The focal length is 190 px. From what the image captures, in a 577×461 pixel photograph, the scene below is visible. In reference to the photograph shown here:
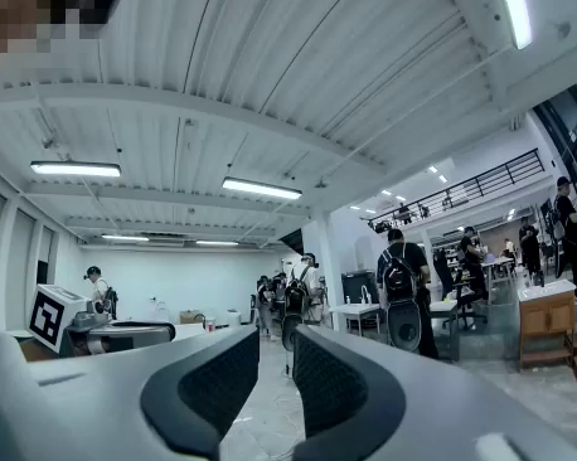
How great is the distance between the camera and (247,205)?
293.7 cm

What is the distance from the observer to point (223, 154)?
6.024 ft

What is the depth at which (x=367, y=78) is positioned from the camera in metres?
1.151

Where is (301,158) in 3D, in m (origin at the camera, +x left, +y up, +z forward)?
(-0.152, 0.815, 2.069)

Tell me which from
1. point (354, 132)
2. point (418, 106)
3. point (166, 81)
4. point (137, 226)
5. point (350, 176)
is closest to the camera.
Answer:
point (166, 81)

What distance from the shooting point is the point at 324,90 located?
1250mm

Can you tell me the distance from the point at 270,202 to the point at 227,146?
1439 millimetres

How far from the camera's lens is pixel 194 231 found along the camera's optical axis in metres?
3.628

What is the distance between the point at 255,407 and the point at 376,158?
9.768 ft

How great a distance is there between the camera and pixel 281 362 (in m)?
2.303

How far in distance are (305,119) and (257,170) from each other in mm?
897

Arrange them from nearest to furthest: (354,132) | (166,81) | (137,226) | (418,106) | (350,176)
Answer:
(166,81) → (418,106) → (354,132) → (350,176) → (137,226)

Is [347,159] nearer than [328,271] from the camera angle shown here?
Yes

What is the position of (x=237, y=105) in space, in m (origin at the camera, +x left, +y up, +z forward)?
(0.383, 0.976, 1.297)

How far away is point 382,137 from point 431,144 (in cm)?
59.3

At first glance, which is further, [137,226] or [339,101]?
[137,226]

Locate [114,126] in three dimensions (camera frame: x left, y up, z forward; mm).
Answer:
(1470, 914, 1142)

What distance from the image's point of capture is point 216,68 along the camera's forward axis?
3.197ft

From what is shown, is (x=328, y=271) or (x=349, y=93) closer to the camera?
(x=349, y=93)

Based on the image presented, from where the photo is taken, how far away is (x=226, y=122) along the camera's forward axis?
1.278 m

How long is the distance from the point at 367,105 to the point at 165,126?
1.717m

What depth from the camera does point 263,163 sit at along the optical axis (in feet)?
6.809

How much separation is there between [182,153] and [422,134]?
2567 millimetres
